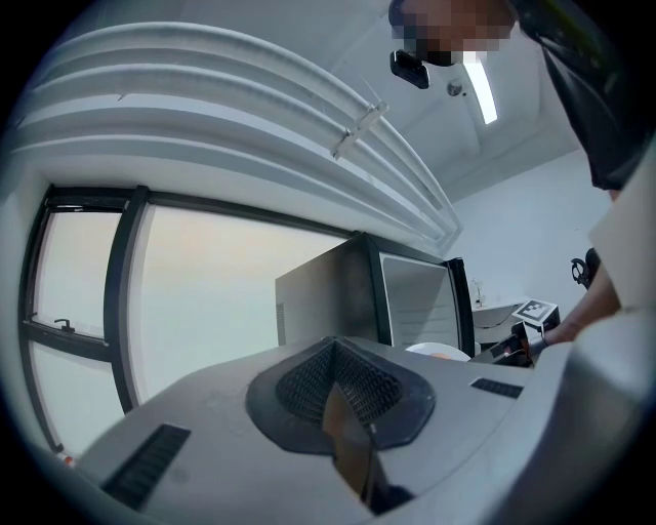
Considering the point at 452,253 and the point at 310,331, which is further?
the point at 452,253

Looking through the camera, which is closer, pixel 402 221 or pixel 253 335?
pixel 253 335

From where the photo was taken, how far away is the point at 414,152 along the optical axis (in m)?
0.829

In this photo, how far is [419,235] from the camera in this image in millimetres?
1859

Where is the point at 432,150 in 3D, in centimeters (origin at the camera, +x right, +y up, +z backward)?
(146.1, 161.2, -170.1)

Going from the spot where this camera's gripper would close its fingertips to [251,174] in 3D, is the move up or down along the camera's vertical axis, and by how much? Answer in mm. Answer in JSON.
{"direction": "up", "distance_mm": 506}

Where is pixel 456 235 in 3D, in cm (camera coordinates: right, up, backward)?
(209.5, 44.5, -213.7)

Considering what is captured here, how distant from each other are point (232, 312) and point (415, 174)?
1.560 metres

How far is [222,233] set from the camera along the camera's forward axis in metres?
0.823

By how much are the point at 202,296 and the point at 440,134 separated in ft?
9.633

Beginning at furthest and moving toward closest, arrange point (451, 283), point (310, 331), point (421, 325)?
point (421, 325), point (451, 283), point (310, 331)

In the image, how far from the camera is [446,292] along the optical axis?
1.306 ft

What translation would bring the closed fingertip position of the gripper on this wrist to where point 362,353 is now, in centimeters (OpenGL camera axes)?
(1.1, -0.1, 2.6)

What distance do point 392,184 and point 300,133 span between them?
31.16 inches

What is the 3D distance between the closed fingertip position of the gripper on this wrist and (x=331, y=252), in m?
0.134

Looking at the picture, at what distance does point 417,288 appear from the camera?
0.470m

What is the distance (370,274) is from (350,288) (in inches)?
1.36

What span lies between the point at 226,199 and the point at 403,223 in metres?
1.674

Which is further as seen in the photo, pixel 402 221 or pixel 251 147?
pixel 402 221

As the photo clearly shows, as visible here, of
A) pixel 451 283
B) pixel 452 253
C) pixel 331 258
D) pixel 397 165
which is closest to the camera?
pixel 331 258

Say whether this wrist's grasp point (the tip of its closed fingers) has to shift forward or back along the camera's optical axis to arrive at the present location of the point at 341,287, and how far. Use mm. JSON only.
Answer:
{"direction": "forward", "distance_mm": 90}

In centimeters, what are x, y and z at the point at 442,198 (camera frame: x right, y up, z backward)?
(114.8, 65.5, -132.3)

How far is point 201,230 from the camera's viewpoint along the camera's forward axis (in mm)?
748

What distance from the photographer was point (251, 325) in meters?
0.788

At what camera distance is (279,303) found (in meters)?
0.391

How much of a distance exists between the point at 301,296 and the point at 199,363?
815 millimetres

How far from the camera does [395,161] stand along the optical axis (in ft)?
3.089
